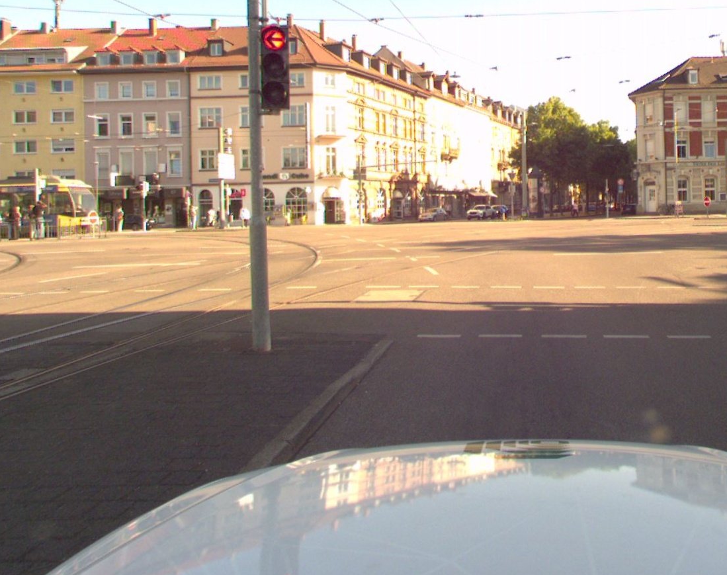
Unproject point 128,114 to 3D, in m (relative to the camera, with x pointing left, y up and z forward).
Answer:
(20.57, 15.82, 62.97)

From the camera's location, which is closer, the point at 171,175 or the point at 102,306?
the point at 102,306

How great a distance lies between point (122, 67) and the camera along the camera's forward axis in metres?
62.1

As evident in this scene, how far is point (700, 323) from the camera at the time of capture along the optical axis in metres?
7.09

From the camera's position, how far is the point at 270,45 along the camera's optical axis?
6.43 m

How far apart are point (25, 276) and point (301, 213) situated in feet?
161

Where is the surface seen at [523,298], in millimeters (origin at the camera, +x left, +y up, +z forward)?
(-2382, -189, 9296)

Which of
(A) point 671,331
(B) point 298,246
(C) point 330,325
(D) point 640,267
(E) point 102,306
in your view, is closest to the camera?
(A) point 671,331

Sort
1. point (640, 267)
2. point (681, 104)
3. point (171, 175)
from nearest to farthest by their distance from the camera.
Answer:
1. point (640, 267)
2. point (681, 104)
3. point (171, 175)

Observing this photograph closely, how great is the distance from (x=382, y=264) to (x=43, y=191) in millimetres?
31011

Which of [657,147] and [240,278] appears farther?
[657,147]

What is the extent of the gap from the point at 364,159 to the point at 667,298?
56.1 meters

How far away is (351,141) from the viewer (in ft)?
200

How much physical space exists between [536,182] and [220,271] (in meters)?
52.1

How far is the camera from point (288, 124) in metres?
59.7

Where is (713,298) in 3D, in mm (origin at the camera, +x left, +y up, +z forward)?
(-5085, -223, 8609)

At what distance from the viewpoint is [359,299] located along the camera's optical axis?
9.76 meters

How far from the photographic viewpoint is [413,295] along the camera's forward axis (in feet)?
31.9

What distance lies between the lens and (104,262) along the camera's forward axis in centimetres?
1910

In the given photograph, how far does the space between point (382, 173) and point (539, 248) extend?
165 feet

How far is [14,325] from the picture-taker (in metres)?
9.07

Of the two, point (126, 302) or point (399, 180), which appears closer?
point (126, 302)

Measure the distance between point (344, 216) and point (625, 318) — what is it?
53.5 meters
